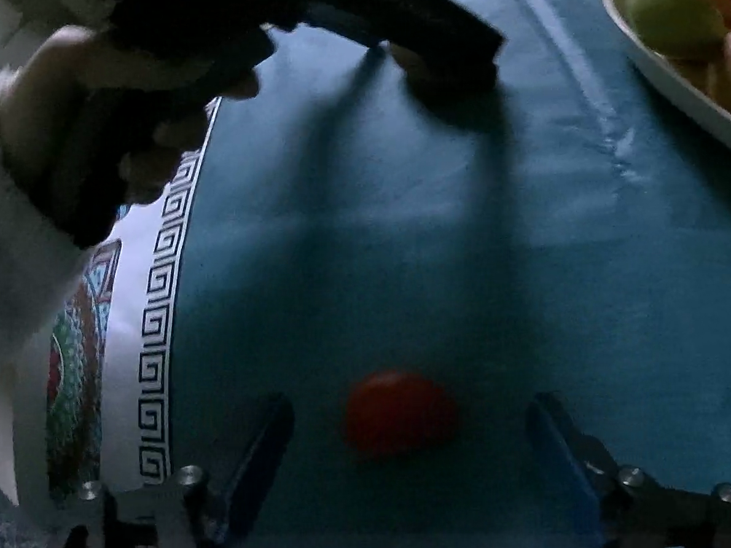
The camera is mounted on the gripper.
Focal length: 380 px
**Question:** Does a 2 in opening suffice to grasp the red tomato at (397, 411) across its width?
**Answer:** yes

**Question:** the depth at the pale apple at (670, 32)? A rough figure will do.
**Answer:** It's about 4 in away.

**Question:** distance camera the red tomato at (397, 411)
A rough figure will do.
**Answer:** 4 in.

